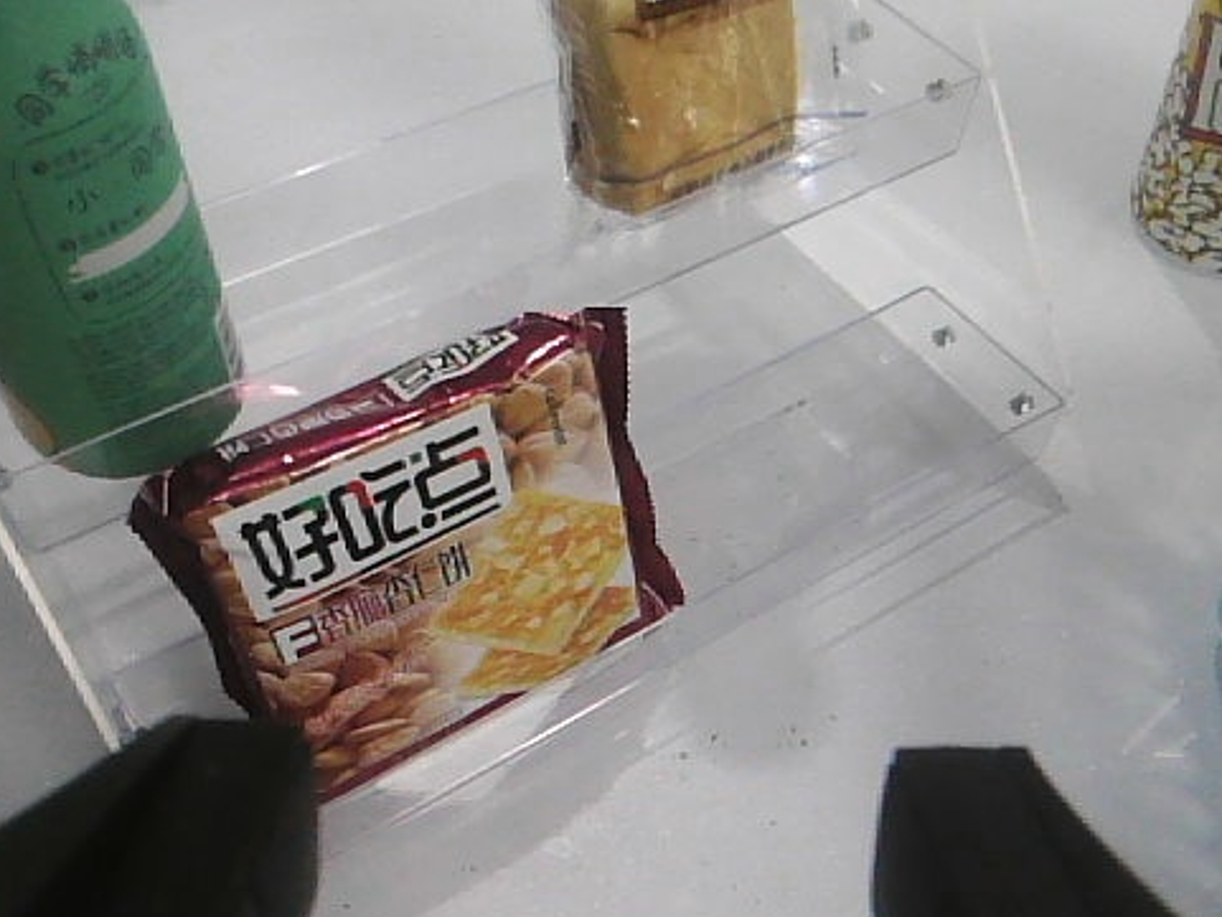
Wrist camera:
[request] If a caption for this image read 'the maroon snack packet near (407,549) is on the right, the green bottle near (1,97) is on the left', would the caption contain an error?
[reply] no
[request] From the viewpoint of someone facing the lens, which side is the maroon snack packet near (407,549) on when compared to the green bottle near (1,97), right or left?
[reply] left
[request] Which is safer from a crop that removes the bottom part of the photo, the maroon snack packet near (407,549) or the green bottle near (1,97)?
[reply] the green bottle
